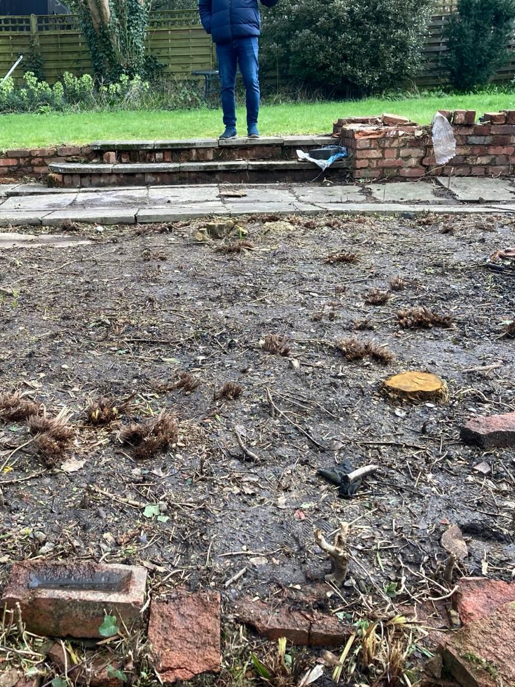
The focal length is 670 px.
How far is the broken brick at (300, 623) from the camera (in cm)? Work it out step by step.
Edges: (235, 613), (349, 636)
Physical span ≈ 25.3 cm
Span in pixels = sqrt((349 - 235)^2 + (636 - 613)^2) = 116 px
Distance from the camera = focal length * physical span / span in pixels = 670 * 25.3 / 116 = 146.1 cm
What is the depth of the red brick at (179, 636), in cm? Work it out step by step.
Edges: (182, 591), (182, 680)
Physical span ≈ 19.1 cm
Span in pixels = 680 - 591 = 89 px
Distance from the camera = focal length * physical span / span in pixels = 670 * 19.1 / 89 = 143.8 cm
